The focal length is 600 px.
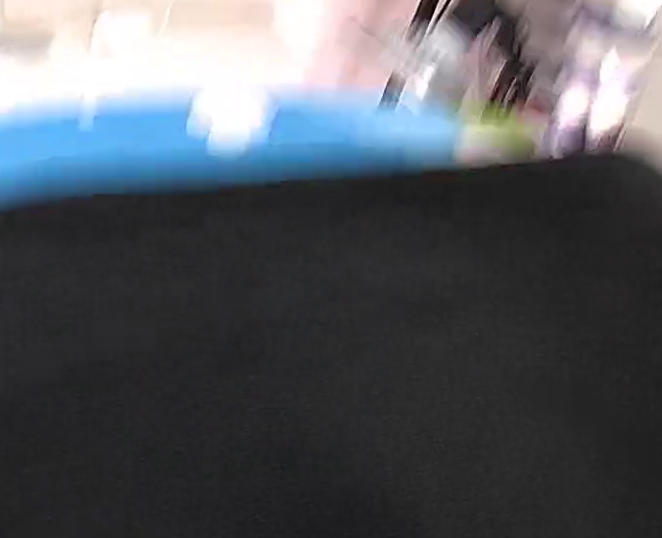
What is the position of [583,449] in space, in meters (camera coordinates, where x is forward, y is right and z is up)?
(0.159, 0.074, -0.049)

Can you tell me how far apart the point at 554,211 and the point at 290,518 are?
16.7 cm

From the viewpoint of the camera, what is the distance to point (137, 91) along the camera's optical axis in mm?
551

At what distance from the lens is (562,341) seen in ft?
0.628

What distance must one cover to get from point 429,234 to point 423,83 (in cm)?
41.5

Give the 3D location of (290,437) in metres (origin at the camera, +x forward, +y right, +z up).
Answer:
(0.150, -0.010, -0.043)

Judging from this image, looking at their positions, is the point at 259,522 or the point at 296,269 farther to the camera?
the point at 296,269

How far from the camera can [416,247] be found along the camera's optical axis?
8.45 inches

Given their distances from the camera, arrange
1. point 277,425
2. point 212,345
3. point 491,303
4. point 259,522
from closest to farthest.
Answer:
point 259,522, point 277,425, point 212,345, point 491,303

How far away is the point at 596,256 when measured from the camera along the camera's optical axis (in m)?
0.225

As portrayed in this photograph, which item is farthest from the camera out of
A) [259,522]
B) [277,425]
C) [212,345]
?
[212,345]

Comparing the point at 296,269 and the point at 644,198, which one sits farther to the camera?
the point at 644,198

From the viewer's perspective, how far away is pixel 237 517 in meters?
0.132

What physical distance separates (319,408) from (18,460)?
0.278 ft

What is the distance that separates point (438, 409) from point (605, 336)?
7.7 centimetres

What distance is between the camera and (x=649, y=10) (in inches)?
15.97

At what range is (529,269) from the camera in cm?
21.6

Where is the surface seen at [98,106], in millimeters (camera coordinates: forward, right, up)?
(429, -172, 132)

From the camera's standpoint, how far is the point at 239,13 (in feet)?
2.664

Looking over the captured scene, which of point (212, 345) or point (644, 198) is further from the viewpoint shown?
point (644, 198)

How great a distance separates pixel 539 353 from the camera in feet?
0.609

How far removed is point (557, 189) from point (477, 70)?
468 mm

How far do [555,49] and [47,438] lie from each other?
0.729 meters
